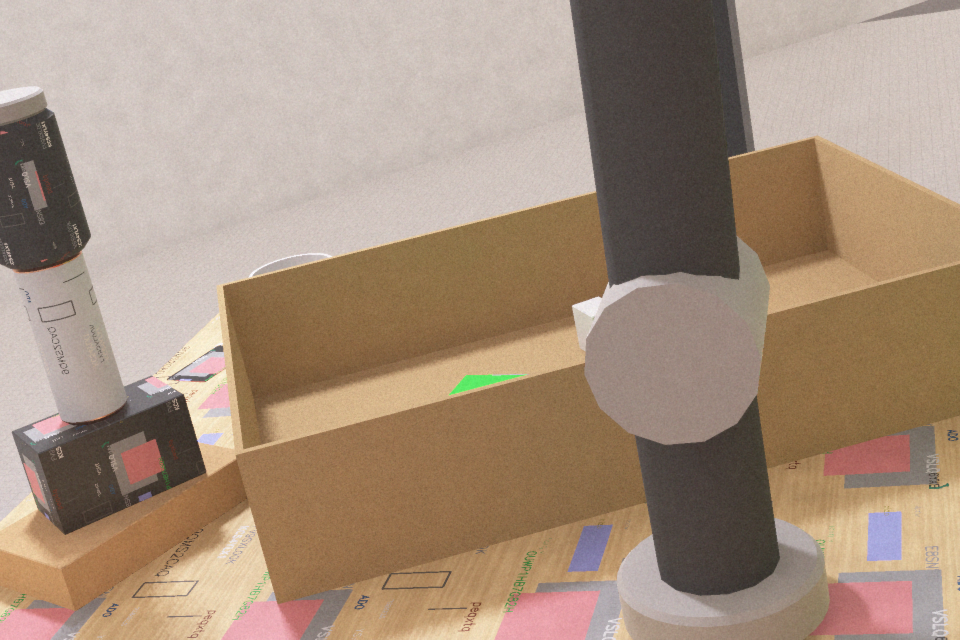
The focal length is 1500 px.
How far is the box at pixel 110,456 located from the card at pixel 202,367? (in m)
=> 0.39 m.
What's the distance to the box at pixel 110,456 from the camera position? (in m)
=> 1.16 m.
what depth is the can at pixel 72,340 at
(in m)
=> 1.13 m.
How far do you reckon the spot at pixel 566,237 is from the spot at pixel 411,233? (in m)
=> 2.76 m.
